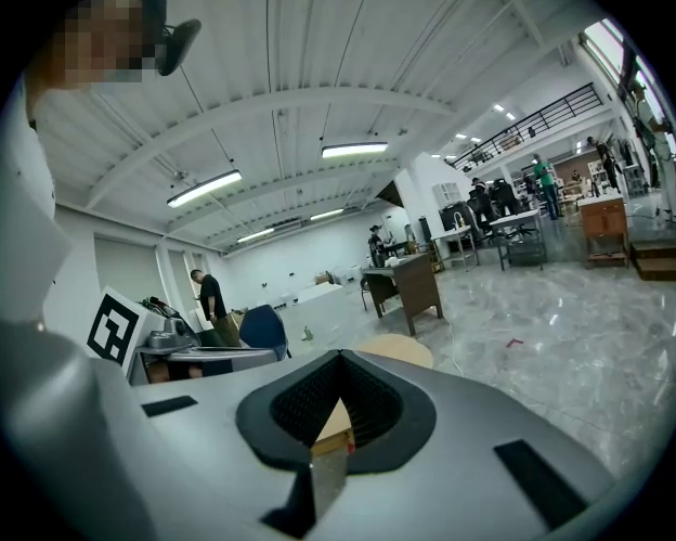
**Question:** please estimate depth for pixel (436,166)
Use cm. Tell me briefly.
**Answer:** The distance between the lens and pixel (436,166) is 343.6 centimeters.

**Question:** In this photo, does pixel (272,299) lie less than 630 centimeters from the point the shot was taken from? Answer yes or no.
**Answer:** Yes

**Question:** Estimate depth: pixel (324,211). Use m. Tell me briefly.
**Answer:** The depth of pixel (324,211) is 4.754 meters.

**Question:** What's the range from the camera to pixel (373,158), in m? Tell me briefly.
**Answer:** In camera coordinates, pixel (373,158) has a depth of 3.215 meters.

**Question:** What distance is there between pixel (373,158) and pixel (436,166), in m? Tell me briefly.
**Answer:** Pixel (373,158) and pixel (436,166) are 1.791 meters apart.

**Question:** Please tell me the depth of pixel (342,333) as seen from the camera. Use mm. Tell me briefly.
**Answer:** Relative to the camera, pixel (342,333) sits at a depth of 2220 millimeters.

